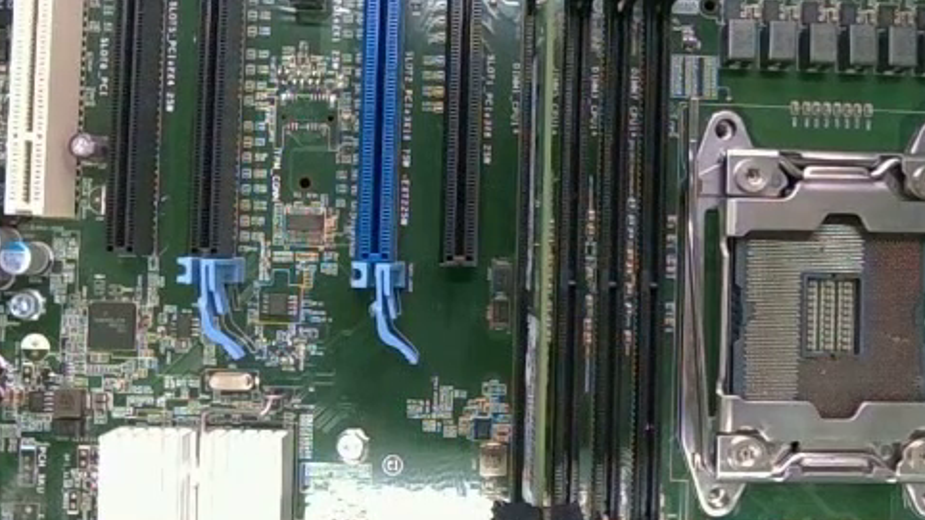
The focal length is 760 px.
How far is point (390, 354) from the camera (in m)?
0.193
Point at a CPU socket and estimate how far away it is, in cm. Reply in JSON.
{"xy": [831, 261], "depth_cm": 19.4}
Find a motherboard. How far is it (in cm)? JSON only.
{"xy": [609, 146], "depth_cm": 19.5}
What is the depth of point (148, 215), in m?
0.190
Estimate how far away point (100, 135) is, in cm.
19.3
